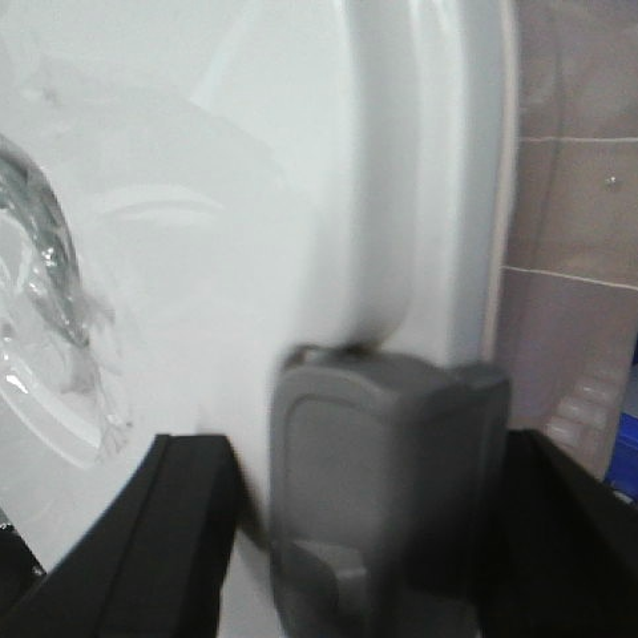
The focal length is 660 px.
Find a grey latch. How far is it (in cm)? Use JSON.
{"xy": [387, 441], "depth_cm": 7.5}
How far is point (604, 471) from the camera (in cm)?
14.6
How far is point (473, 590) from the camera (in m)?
0.09
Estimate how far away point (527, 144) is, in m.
0.09
